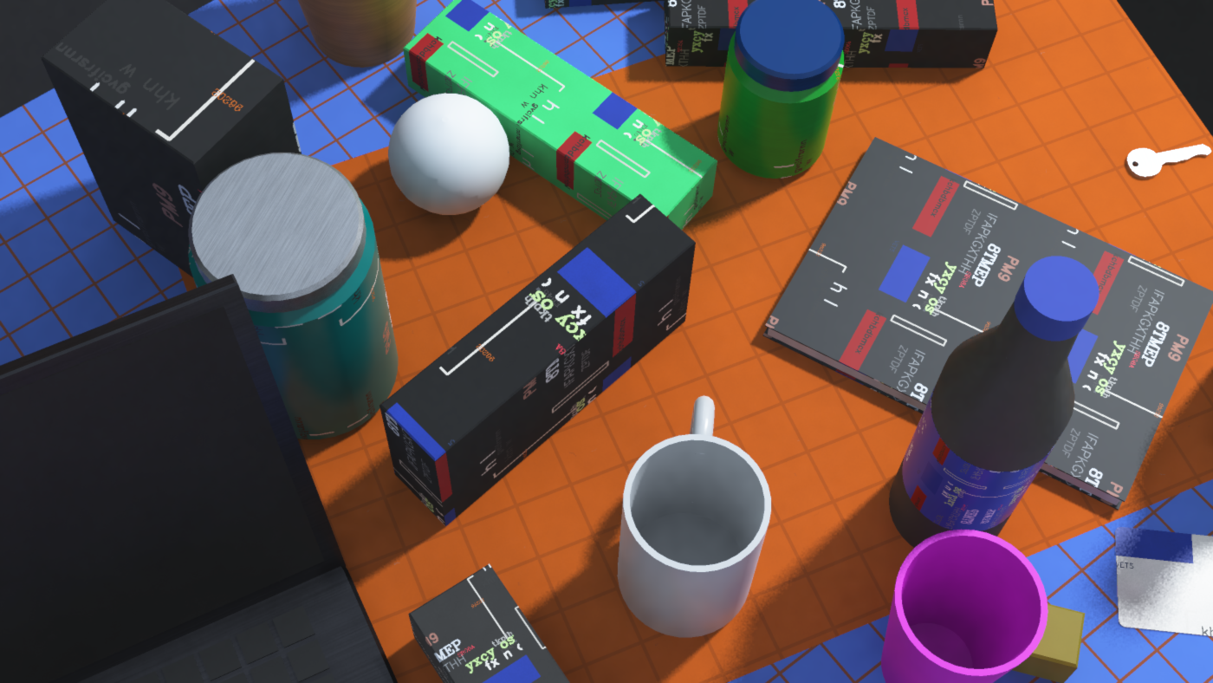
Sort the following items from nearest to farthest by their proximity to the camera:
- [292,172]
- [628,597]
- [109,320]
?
[292,172] < [628,597] < [109,320]

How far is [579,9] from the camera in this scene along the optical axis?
1029 millimetres

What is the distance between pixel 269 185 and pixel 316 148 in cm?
19.5

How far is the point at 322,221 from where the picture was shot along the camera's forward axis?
2.557 feet

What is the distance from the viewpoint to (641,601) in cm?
82.8

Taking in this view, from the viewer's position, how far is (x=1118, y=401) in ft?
2.956

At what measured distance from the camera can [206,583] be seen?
2.674 feet

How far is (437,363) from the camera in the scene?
0.821 metres

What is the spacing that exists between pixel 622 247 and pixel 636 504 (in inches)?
5.09

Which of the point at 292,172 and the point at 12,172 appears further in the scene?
the point at 12,172

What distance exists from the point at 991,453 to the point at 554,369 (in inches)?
8.44

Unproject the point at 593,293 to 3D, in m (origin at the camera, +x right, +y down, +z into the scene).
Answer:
(-0.007, -0.024, 0.840)

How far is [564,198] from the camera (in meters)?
0.966

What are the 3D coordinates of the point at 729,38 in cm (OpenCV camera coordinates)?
(7.1, -17.6, 98.7)

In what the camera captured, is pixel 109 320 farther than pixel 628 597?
Yes

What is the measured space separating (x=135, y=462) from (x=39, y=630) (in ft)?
0.342

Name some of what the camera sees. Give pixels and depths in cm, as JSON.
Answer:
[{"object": "jar", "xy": [780, 86], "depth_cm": 89.6}, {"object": "cup", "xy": [963, 611], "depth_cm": 83.0}]

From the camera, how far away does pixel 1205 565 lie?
0.872 m
